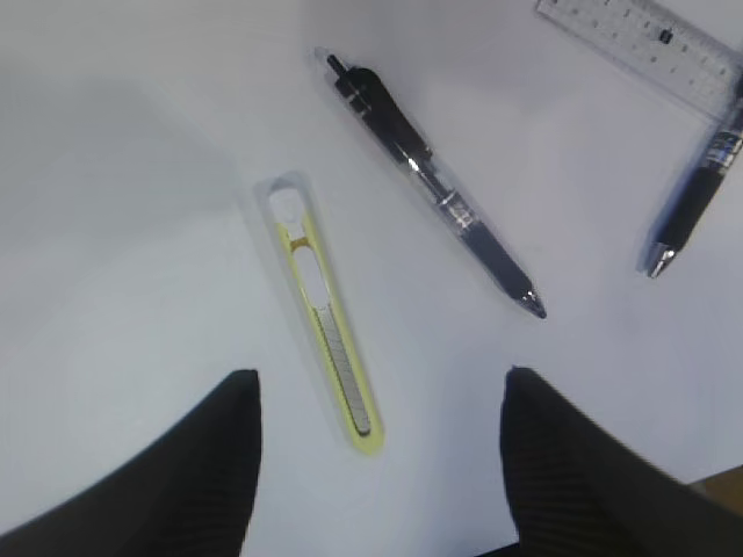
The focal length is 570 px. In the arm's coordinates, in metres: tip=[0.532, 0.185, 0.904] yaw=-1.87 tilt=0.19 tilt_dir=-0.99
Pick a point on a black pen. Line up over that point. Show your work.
Black pen: at (360, 86)
Going straight down, the gripper lands at: (342, 264)
Gap right in the picture ≈ 0.007 m
Gap up in the picture ≈ 0.074 m
Picture right, in the arm's axes = (cos(yaw), sin(yaw)) = (cos(-1.87), sin(-1.87)) = (-0.295, -0.956)
Picture up, in the arm's axes = (-sin(yaw), cos(yaw)) = (0.956, -0.295)
Move = gap right × picture right + gap up × picture up = 0.007 × (-0.295, -0.956) + 0.074 × (0.956, -0.295) = (0.069, -0.029) m
New position = tip + move = (0.532, 0.185) + (0.069, -0.029) = (0.601, 0.156) m
Distance to move = √(0.069² + (-0.029)²) = 0.075 m
Already lined up (within 0.02 m)? 0.075 ≥ 0.02, so no
